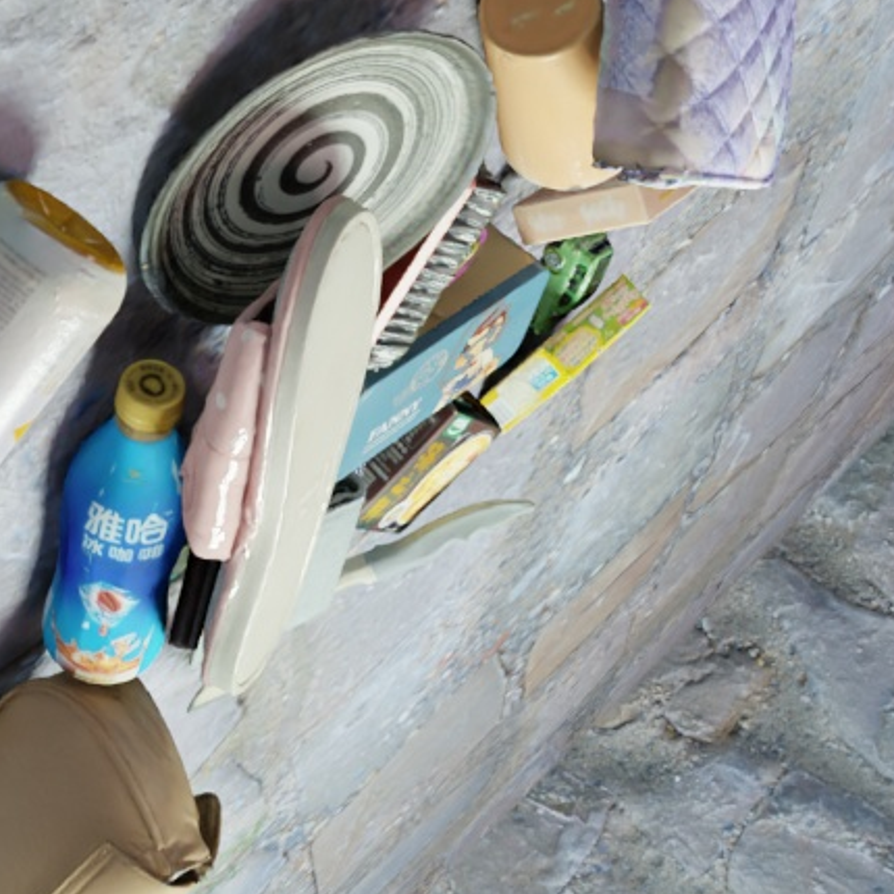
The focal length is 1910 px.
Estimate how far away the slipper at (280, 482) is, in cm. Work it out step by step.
Edge pixels: (349, 198), (242, 693)
True size parallel to the image plane ≈ 23.5 cm
Apparent size = √((349 − 242)² + (693 − 198)²) = 506 px
Depth = focal length × true size / apparent size = 1910 × 23.5 / 506 = 88.7 cm
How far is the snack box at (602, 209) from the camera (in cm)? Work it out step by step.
Edge pixels: (515, 221), (693, 188)
True size parallel to the image plane ≈ 10.7 cm
Apparent size = √((693 − 515)² + (221 − 188)²) = 181 px
Depth = focal length × true size / apparent size = 1910 × 10.7 / 181 = 112.9 cm
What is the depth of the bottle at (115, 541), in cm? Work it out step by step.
Edge pixels: (144, 359), (97, 685)
True size parallel to the image plane ≈ 16.1 cm
Apparent size = √((144 − 97)² + (685 − 359)²) = 329 px
Depth = focal length × true size / apparent size = 1910 × 16.1 / 329 = 93.5 cm
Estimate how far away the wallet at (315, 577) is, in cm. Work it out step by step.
Edge pixels: (178, 616), (358, 529)
True size parallel to the image plane ≈ 11.5 cm
Apparent size = √((358 − 178)² + (616 − 529)²) = 200 px
Depth = focal length × true size / apparent size = 1910 × 11.5 / 200 = 109.8 cm
